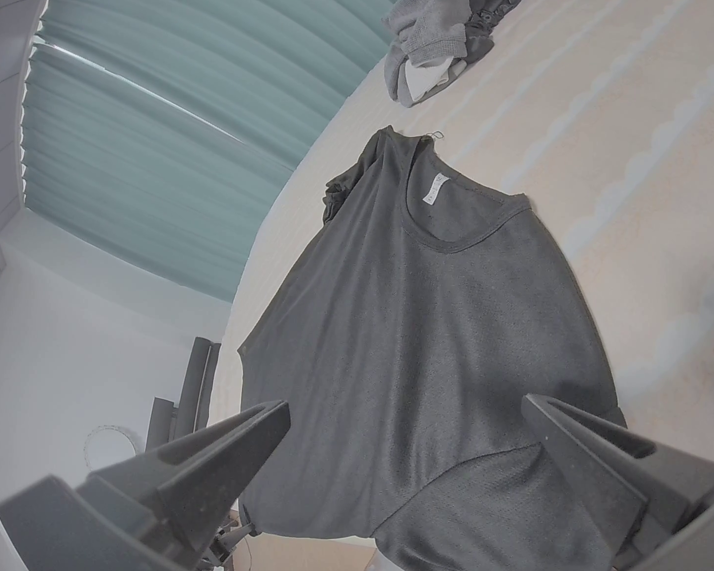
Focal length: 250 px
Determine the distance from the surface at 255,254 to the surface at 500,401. 1249mm
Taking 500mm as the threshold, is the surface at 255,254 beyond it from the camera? yes
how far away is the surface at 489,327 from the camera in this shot 137mm
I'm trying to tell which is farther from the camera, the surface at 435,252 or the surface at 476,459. the surface at 435,252
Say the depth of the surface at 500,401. 114mm
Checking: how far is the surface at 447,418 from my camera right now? 138mm
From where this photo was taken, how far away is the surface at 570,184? 117mm
